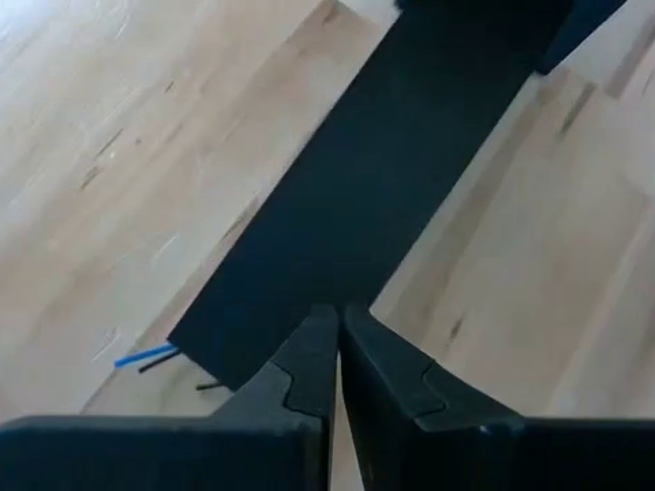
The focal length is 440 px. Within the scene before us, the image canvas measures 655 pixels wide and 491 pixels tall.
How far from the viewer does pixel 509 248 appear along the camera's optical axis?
0.238 meters

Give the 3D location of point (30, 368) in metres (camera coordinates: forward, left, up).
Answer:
(0.183, 0.131, -0.054)

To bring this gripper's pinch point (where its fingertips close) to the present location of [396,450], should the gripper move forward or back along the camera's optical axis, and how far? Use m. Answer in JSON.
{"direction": "back", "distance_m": 0.047}

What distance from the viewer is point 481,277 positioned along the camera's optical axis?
0.231 m

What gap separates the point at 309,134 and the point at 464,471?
0.206 metres

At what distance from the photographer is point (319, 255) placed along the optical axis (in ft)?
0.457

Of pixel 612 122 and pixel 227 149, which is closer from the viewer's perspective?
pixel 227 149

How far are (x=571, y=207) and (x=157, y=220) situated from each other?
218mm

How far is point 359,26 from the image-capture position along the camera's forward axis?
25.3 cm

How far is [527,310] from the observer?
0.231 metres

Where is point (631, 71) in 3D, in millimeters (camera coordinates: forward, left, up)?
(280, -182, 105)

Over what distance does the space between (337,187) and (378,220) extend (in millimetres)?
17

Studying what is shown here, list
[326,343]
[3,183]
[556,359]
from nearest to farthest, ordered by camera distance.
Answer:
[326,343] → [3,183] → [556,359]

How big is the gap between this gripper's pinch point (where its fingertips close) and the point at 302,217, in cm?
4.3

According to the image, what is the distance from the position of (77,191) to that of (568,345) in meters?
0.255

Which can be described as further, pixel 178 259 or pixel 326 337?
pixel 178 259

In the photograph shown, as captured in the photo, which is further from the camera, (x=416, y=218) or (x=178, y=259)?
(x=178, y=259)

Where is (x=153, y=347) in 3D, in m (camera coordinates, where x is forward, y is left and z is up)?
(0.194, 0.079, -0.046)

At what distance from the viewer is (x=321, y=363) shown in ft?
0.239

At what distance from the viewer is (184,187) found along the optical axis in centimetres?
21.4

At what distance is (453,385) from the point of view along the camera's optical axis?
6.7 cm

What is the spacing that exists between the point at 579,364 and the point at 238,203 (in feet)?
0.619

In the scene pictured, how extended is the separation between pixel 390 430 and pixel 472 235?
0.608ft

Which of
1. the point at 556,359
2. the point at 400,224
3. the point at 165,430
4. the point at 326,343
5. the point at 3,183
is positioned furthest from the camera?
the point at 556,359

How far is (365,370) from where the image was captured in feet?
0.257

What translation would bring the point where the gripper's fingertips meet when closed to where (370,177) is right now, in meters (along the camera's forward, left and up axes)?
(0.033, -0.012, 0.041)

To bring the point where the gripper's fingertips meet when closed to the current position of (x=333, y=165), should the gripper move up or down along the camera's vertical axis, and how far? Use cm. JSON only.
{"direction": "up", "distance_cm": 4.6}
